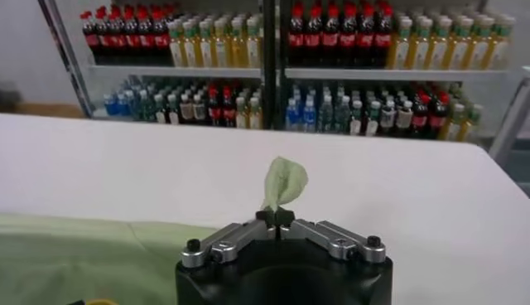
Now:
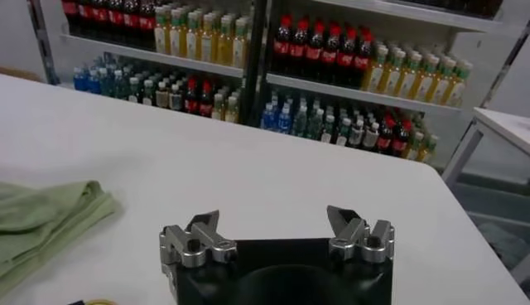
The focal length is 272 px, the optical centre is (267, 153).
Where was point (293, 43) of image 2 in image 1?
[308, 33]
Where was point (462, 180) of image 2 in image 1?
[518, 147]
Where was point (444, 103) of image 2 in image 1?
[485, 67]
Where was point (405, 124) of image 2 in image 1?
[441, 97]
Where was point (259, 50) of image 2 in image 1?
[274, 46]
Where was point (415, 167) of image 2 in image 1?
[456, 149]
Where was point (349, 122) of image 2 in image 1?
[378, 105]
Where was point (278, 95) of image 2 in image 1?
[300, 88]
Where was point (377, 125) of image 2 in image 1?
[409, 103]
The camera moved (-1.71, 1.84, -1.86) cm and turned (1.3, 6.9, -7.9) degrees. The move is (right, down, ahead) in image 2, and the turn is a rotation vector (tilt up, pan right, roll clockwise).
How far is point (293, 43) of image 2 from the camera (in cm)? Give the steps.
In image 1: (308, 33)
Lens distortion: small
With the camera's turn undone = (308, 33) rotated by (-1.3, -6.9, 7.9) degrees = (290, 46)
Shift in x = 290 − 293 = -3 px, too small to triangulate
Depth ≈ 119.3 cm
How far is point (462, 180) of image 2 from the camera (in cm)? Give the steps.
In image 1: (518, 147)
Lens distortion: small
With the camera's turn undone = (518, 147) rotated by (-1.3, -6.9, 7.9) degrees = (462, 183)
Shift in y = 183 − 180 = 3 px, too small to triangulate
Depth ≈ 208.8 cm
